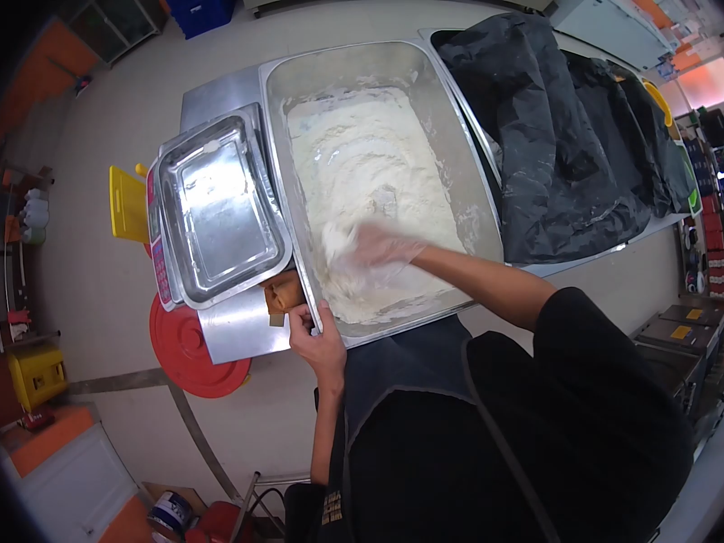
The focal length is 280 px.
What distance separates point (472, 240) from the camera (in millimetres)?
491

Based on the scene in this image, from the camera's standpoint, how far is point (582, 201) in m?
0.449

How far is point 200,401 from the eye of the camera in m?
1.293

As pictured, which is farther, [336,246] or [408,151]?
[408,151]

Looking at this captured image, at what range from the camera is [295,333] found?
36.9cm

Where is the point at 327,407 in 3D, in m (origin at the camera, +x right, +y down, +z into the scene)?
(-0.054, 0.198, 0.374)

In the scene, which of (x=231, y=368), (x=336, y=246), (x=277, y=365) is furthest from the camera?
(x=277, y=365)

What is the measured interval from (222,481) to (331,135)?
2.066 m

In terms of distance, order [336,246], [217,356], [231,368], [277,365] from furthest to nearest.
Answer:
[277,365] > [231,368] > [217,356] > [336,246]

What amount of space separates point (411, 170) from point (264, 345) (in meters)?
0.464

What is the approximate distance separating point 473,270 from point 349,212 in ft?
0.930

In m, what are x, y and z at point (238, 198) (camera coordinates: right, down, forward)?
(-0.206, -0.120, 0.421)

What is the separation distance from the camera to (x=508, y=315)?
1.061ft

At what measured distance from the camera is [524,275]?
1.027ft

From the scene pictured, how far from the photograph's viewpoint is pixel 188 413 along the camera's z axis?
1311 mm

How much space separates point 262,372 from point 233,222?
1116 millimetres

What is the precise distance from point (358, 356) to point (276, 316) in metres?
0.223

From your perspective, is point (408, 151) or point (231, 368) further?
point (231, 368)

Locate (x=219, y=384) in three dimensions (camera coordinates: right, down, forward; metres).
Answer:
(-0.558, 0.424, 0.915)

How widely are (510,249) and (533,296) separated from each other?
0.111 metres

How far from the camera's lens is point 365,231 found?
0.409 metres

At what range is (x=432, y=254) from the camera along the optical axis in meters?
0.356
